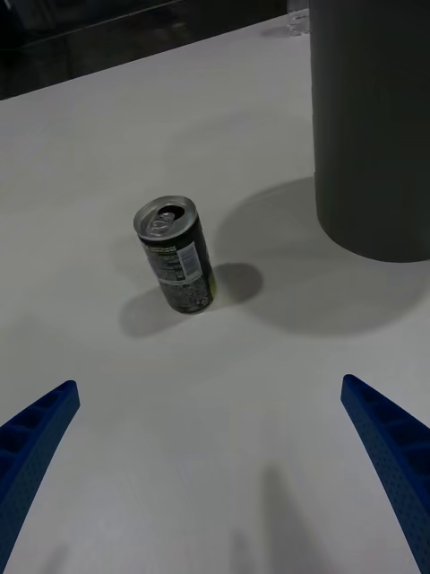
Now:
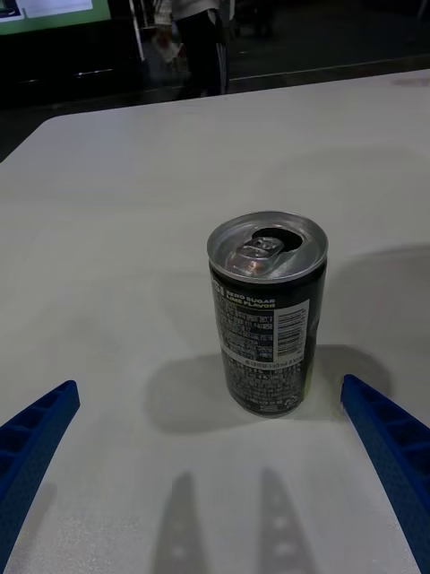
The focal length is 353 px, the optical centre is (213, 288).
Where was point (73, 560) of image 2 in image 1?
[106, 409]
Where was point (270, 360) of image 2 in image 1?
[184, 278]
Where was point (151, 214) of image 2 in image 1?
[83, 199]
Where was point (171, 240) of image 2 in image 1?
[105, 217]
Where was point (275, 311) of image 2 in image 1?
[177, 251]
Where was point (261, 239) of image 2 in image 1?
[161, 215]
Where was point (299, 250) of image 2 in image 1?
[183, 216]
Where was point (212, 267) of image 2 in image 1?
[139, 236]
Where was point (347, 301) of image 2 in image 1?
[233, 234]
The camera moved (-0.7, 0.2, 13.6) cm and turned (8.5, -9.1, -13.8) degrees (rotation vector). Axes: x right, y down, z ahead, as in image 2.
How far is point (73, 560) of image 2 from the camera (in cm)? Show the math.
In image 1: (106, 409)
Lens distortion: small
With the camera's turn undone = (106, 409) rotated by (-8.5, 9.1, 13.8) degrees = (128, 440)
Disparity in y = 440 − 560 = -120 px
Pixels from centre = 440 − 288 = 152 px
Depth = (focal length × move down − pixels from centre × move ahead) / disparity = (353 × 0.2 − 152 × 13.6) / (-120) = (70.6 − 2067.2) / (-120) = -1996.6 / (-120) = 16.6 cm
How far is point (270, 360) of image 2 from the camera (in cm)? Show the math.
In image 1: (184, 278)
Lens distortion: small
With the camera's turn undone = (184, 278) rotated by (-8.5, 9.1, 13.8) degrees = (237, 330)
Disparity in x = 237 − 270 = -33 px
Pixels from centre = 237 − 213 = 24 px
Depth = (focal length × move right − pixels from centre × move ahead) / disparity = (353 × (-0.7) − 24 × 13.6) / (-33) = (-247.1 − 326.4) / (-33) = -573.5 / (-33) = 17.4 cm
